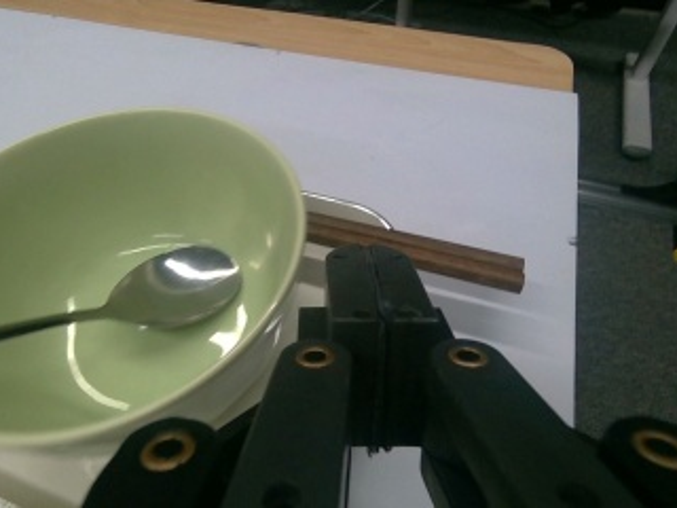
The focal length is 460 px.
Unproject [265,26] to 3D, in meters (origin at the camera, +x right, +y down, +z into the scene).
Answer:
(-0.063, -0.194, 0.389)

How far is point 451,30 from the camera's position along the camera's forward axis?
165.4 centimetres

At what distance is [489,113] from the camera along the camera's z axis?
27.8 centimetres

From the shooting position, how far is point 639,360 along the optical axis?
0.876 metres

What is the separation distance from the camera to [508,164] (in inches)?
9.81

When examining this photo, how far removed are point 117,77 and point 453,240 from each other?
253 millimetres

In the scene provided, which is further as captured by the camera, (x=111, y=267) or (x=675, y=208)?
(x=675, y=208)

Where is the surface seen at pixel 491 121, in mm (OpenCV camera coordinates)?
(90, -78, 273)

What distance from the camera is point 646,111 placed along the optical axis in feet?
4.285

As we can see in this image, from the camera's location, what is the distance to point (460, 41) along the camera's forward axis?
371 mm

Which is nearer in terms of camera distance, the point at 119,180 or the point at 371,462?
the point at 371,462

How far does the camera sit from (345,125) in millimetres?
273

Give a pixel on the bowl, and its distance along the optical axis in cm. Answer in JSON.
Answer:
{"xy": [89, 212], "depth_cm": 17.7}

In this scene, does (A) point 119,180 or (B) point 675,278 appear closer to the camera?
(A) point 119,180

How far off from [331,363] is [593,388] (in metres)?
0.926

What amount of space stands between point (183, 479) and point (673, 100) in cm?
175.4

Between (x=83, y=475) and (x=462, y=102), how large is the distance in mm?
269

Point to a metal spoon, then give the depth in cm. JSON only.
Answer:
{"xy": [172, 284], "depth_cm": 16.8}

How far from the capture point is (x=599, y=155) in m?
1.232
